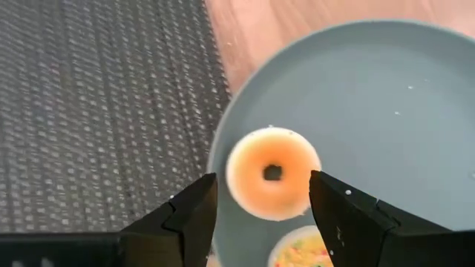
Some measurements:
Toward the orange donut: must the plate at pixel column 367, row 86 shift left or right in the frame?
left
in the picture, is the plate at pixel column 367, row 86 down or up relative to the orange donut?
up
